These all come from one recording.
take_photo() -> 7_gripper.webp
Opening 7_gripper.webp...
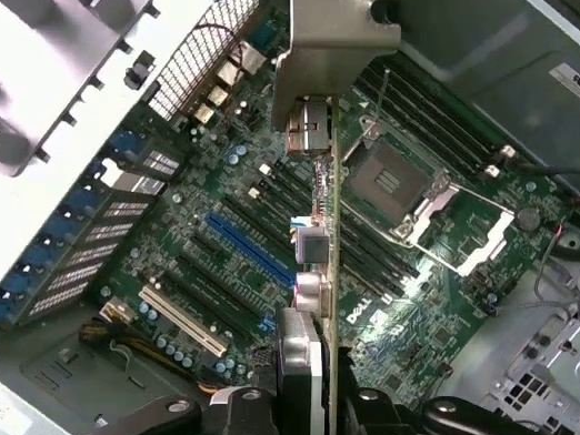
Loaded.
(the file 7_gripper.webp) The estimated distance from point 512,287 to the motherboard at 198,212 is 27.6 centimetres.
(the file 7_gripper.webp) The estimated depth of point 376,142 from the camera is 37.0 centimetres.
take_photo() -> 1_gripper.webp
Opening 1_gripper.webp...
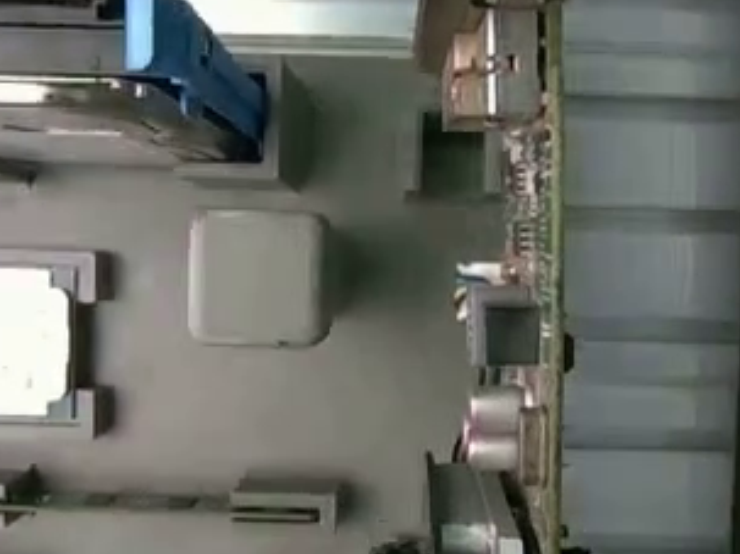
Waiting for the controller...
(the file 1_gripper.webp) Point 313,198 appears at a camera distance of 34.1 centimetres.
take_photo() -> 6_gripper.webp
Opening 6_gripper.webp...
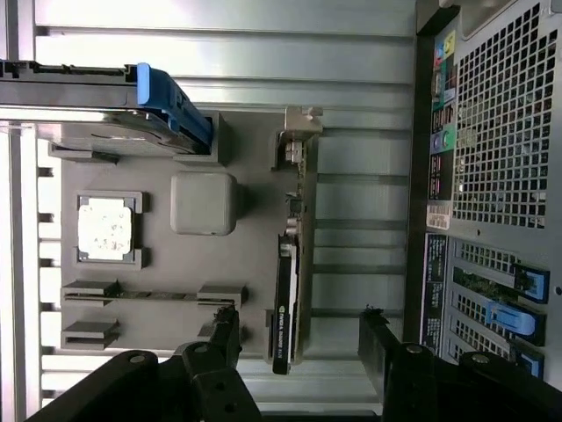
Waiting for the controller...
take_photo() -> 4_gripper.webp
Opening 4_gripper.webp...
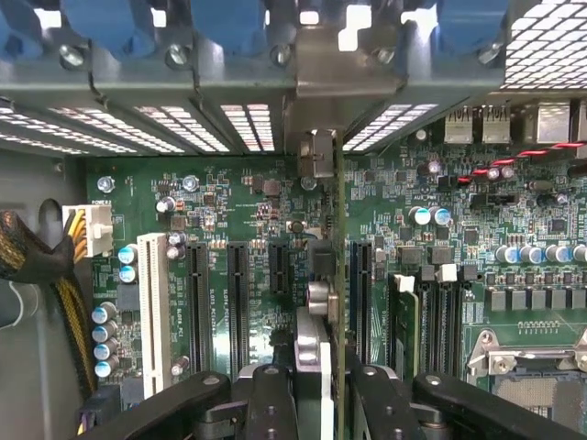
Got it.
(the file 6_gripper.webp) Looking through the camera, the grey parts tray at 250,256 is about 30.0 centimetres away.
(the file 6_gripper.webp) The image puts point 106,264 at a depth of 28.6 centimetres.
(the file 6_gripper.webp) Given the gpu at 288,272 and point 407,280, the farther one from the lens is point 407,280.
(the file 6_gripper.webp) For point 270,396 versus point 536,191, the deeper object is point 270,396.
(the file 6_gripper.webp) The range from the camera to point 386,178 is 30.1 centimetres.
